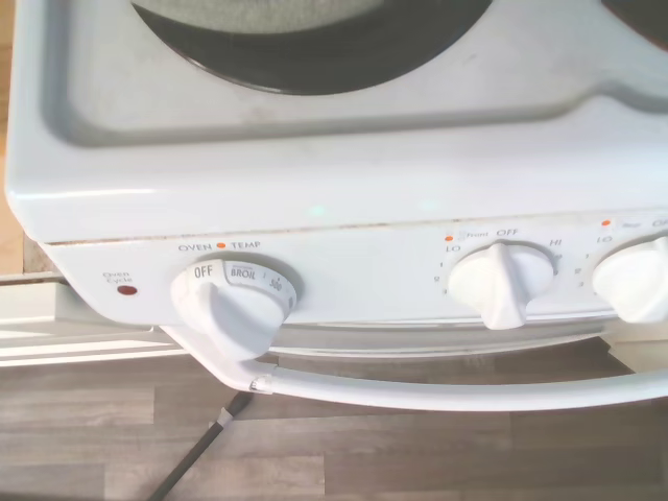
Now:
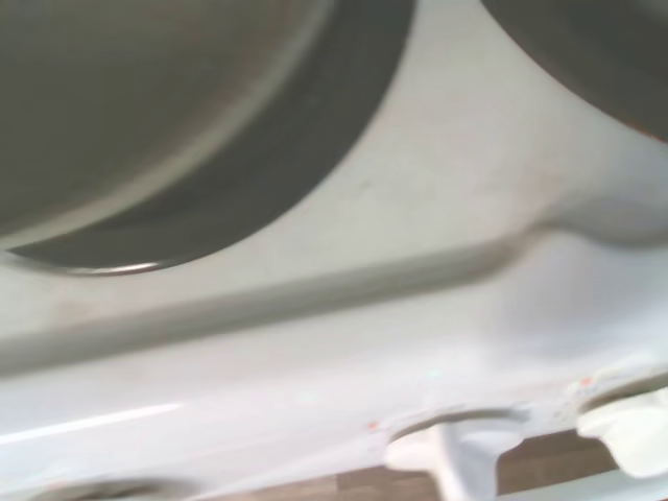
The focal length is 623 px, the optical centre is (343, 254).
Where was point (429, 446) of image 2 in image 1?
[489, 259]
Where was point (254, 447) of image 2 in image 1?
[363, 240]
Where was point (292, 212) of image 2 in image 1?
[420, 69]
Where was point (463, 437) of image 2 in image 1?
[515, 255]
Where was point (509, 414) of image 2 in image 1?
[546, 251]
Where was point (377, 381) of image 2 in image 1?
[468, 180]
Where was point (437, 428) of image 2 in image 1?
[496, 246]
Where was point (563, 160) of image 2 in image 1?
[608, 59]
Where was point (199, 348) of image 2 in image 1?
[352, 140]
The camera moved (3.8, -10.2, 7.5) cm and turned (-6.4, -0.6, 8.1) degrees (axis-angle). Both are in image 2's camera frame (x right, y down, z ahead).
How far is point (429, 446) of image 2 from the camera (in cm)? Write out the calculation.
Match in image 1: (489, 259)
Lens distortion: small
Without the rotation = (489, 259) rotated by (6.4, 0.6, -8.1) degrees = (491, 168)
Disparity in y = 168 - 446 = -278 px
Pixels from centre = 168 - 254 = -86 px
Depth = (focal length * move down - pixels from centre * move ahead) / disparity = (623 * (-10.2) - (-86) * 7.5) / (-278) = (-6354.6 - (-645)) / (-278) = -5709.6 / (-278) = 20.5 cm
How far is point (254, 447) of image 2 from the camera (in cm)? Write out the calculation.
Match in image 1: (363, 240)
Lens distortion: small
Without the rotation = (363, 240) rotated by (6.4, 0.6, -8.1) degrees = (363, 167)
Disparity in y = 167 - 447 = -280 px
Pixels from centre = 167 - 254 = -87 px
Depth = (focal length * move down - pixels from centre * move ahead) / disparity = (623 * (-10.2) - (-87) * 7.5) / (-280) = (-6354.6 - (-652.5)) / (-280) = -5702.1 / (-280) = 20.4 cm
